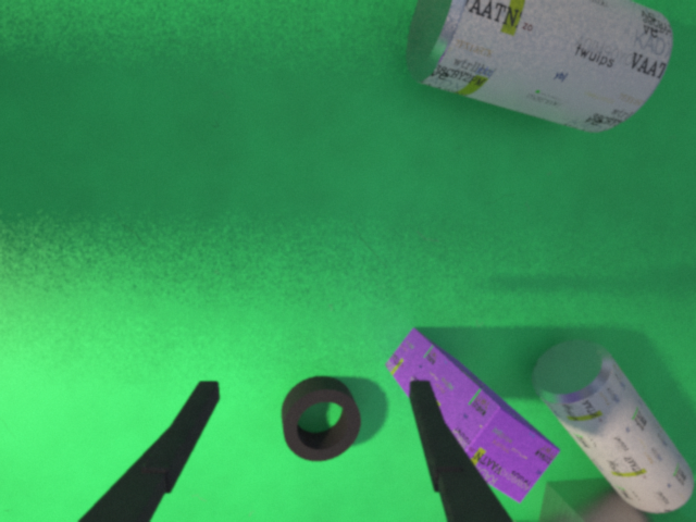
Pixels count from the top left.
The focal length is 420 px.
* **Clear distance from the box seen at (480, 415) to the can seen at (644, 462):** 5.1 centimeters
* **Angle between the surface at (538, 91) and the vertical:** 32 degrees
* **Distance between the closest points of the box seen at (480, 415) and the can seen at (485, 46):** 14.1 centimeters
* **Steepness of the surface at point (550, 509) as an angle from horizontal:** 90 degrees
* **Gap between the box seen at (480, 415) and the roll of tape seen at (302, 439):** 2.9 centimeters
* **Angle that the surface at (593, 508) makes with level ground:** 90 degrees
